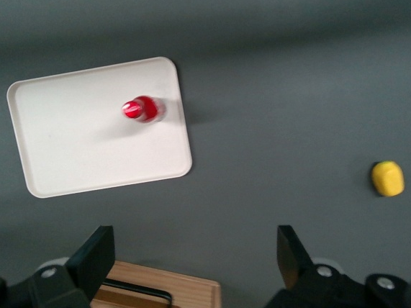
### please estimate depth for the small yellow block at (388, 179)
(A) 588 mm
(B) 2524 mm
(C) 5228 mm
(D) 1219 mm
A

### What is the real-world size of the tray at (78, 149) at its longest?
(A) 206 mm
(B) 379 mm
B

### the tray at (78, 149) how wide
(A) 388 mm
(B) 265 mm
B

